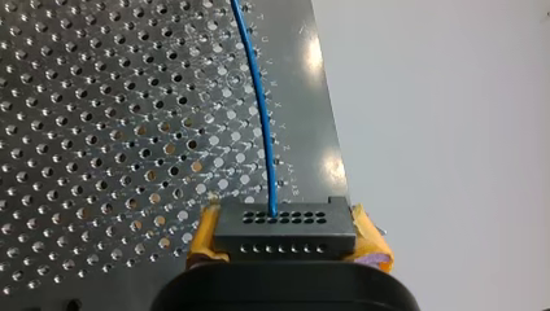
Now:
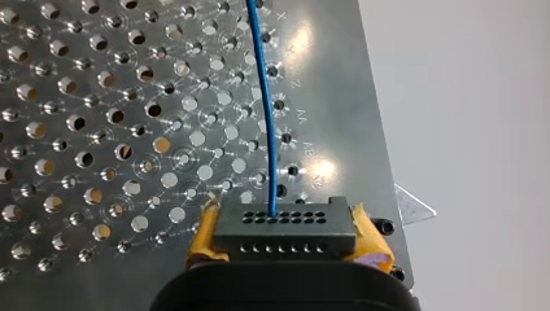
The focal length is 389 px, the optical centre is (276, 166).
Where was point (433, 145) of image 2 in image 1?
[385, 184]
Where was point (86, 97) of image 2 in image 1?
[155, 160]
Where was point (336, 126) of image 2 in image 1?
[313, 174]
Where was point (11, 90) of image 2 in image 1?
[111, 156]
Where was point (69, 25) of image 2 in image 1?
[145, 116]
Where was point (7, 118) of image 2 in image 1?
[109, 174]
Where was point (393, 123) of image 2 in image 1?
[356, 170]
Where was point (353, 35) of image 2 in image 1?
[325, 114]
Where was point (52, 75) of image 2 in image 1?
[135, 147]
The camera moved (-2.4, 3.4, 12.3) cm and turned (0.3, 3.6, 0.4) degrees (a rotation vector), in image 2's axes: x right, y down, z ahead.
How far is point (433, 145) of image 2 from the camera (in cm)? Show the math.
Same point in image 1: (385, 184)
Lens distortion: small
With the camera's turn undone = (385, 184) rotated by (-0.3, -3.6, -0.4) degrees = (359, 185)
Parallax in x = 359 − 433 = -74 px
Pixels from centre = 359 − 276 = 83 px
Depth = (focal length × move right − pixels from centre × move ahead) / parallax = (389 × (-2.4) − 83 × 12.3) / (-74) = (-933.6 − 1020.9) / (-74) = -1954.5 / (-74) = 26.4 cm
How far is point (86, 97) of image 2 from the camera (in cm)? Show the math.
Same point in image 1: (155, 160)
Lens distortion: small
With the camera's turn undone = (155, 160) rotated by (-0.3, -3.6, -0.4) degrees = (128, 163)
Parallax in y = 163 − 97 = 66 px
Pixels from centre = 163 − 166 = -3 px
Depth = (focal length × move down − pixels from centre × move ahead) / parallax = (389 × 3.4 − (-3) × 12.3) / 66 = (1322.6 − (-36.9)) / 66 = 1359.5 / 66 = 20.6 cm
